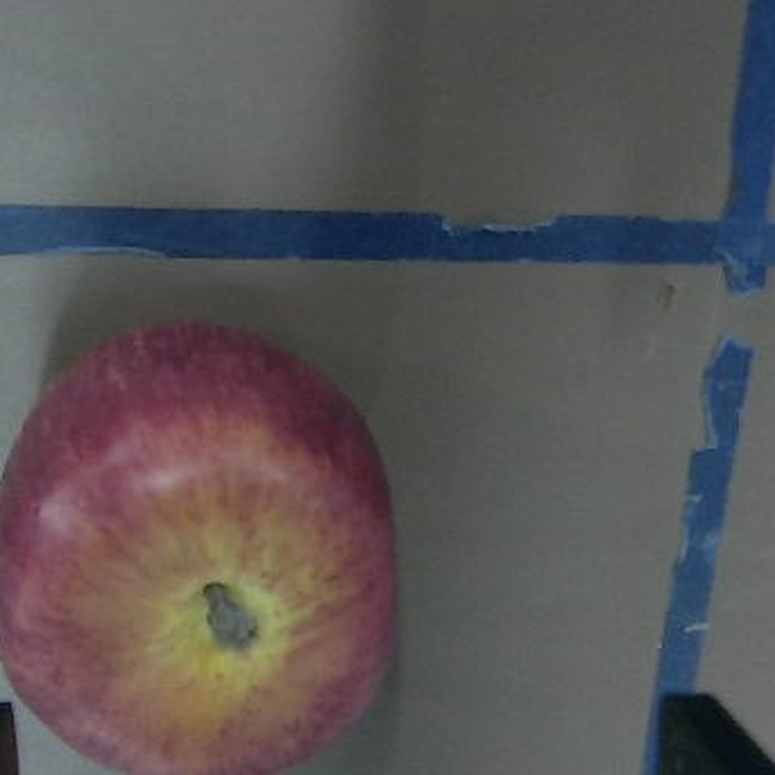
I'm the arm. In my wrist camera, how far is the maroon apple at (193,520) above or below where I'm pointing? Up by 30 mm
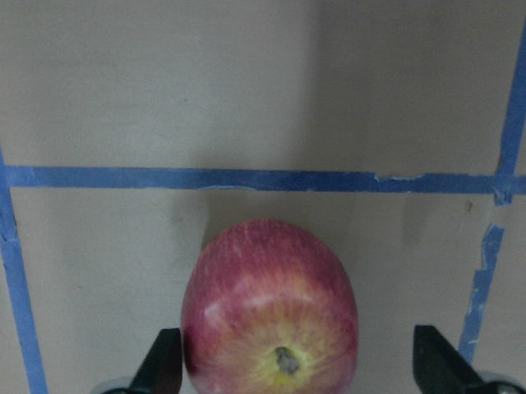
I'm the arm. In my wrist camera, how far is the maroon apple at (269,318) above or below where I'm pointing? Up by 19 mm
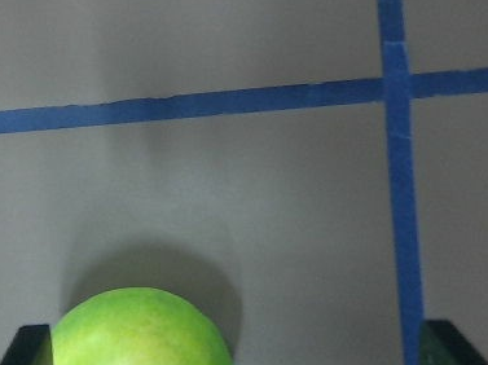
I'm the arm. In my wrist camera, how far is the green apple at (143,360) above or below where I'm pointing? Down by 27 mm
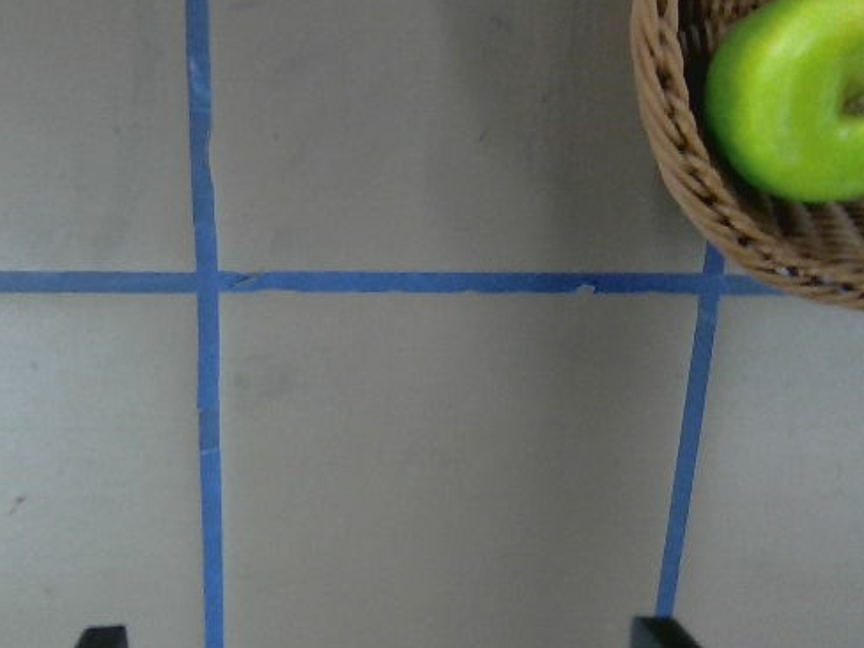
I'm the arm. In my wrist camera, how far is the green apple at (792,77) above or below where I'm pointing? Up by 138 mm
